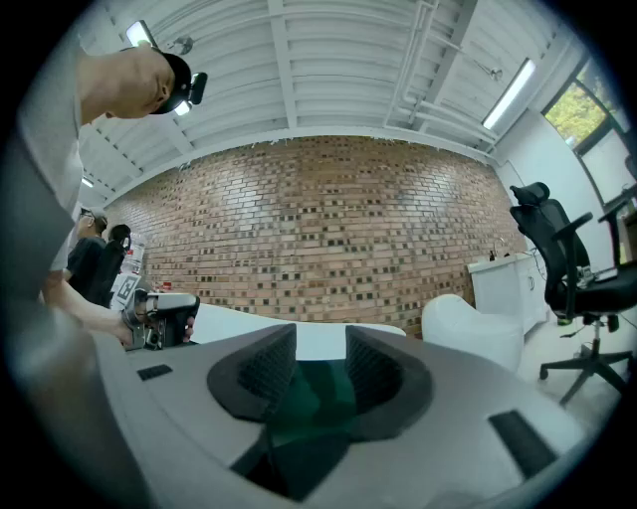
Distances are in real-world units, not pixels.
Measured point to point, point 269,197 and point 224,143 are 1.19m apart.
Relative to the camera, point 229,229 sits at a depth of 1.17m.
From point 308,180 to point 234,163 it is 0.90m.
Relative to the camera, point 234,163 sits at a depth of 1.38m.
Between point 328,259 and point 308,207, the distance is 0.48m.
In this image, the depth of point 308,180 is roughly 1.30m.
